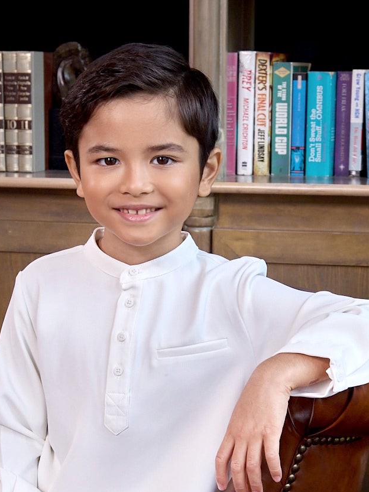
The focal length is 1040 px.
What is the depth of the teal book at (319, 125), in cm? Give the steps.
Opposite edges: (321, 71), (318, 178)
Physical size ~ 21.3 cm
Size in the image = sqrt((321 - 318)**2 + (178 - 71)**2) = 107 px
Depth = focal length * physical size / size in the image = 1040 * 21.3 / 107 = 207.0 cm
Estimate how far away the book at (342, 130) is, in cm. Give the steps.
Opposite edges: (344, 71), (340, 175)
Physical size ~ 20.7 cm
Size in the image = sqrt((344 - 340)**2 + (175 - 71)**2) = 104 px
Depth = focal length * physical size / size in the image = 1040 * 20.7 / 104 = 207.0 cm
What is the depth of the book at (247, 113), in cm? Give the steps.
Opposite edges: (247, 50), (244, 175)
Physical size ~ 24.8 cm
Size in the image = sqrt((247 - 244)**2 + (175 - 50)**2) = 125 px
Depth = focal length * physical size / size in the image = 1040 * 24.8 / 125 = 206.3 cm
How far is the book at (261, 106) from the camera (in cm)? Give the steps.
Opposite edges: (264, 51), (261, 176)
Physical size ~ 24.9 cm
Size in the image = sqrt((264 - 261)**2 + (176 - 51)**2) = 125 px
Depth = focal length * physical size / size in the image = 1040 * 24.9 / 125 = 207.2 cm
